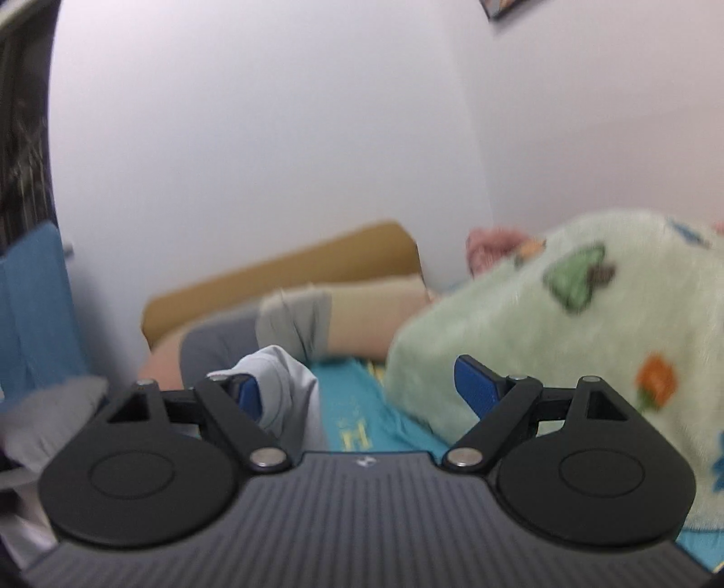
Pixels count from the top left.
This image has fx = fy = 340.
Along the camera's viewing axis, the surface at [316, 203] is 100.1 cm out.
Out of the surface at [389, 154] and the surface at [437, 430], the one further from the camera is the surface at [389, 154].
Measured from the camera, the surface at [239, 232] is 95.9 cm away.
The real-world distance between the surface at [316, 203] and the surface at [239, 232] is approximately 24.9 cm.
The distance between the camera and the surface at [146, 101] comes out to 82.1 cm.
